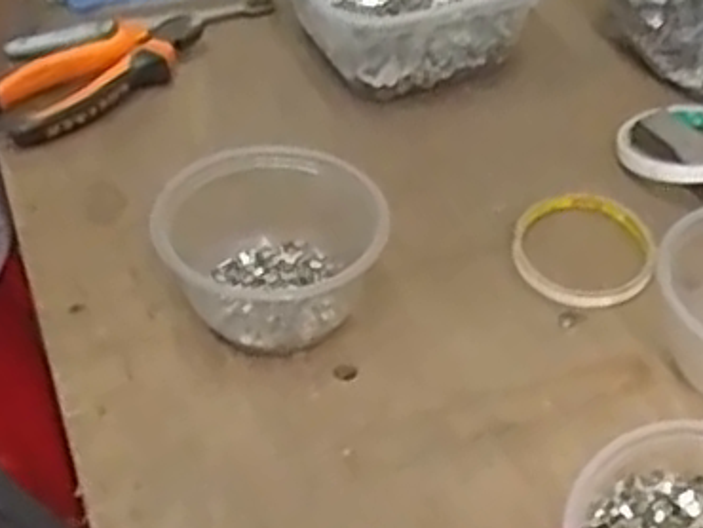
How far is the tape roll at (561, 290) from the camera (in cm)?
63.1
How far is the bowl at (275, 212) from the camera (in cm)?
56.7
